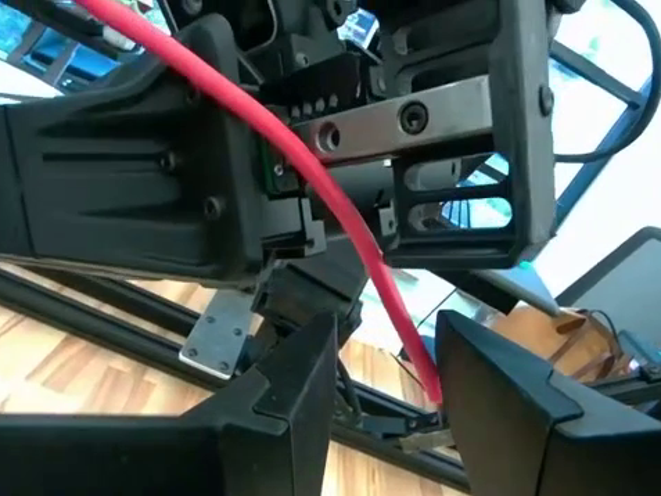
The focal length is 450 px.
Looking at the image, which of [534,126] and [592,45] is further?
[592,45]

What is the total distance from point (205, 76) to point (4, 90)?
3.19 metres

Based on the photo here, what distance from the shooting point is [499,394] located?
2.68 inches

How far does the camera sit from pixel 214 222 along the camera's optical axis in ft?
0.33

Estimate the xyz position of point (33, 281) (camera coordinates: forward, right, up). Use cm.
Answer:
(40.0, -26.5, -3.0)

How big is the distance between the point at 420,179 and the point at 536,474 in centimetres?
5.9

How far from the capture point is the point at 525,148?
0.07 m

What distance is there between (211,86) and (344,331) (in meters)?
0.29

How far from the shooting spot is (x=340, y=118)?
0.09 m

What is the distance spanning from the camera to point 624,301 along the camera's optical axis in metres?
1.18

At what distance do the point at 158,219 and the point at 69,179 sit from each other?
0.02m

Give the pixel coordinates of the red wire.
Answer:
(302, 164)

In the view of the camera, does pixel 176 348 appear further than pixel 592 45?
No

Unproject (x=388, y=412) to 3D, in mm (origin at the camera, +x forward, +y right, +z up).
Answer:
(474, 62, -175)

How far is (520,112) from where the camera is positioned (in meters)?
0.07

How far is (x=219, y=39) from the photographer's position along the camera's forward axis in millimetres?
93

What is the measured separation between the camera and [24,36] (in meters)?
2.37
